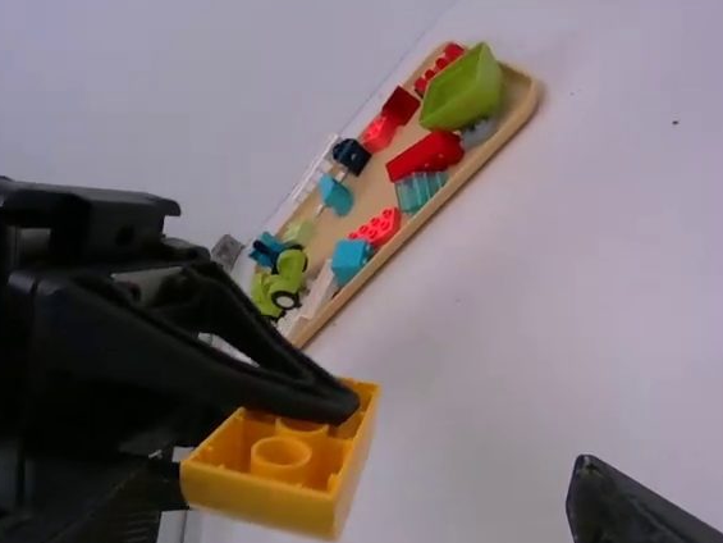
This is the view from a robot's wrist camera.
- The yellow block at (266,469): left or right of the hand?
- That's left.
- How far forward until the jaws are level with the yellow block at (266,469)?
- 0.005 metres.
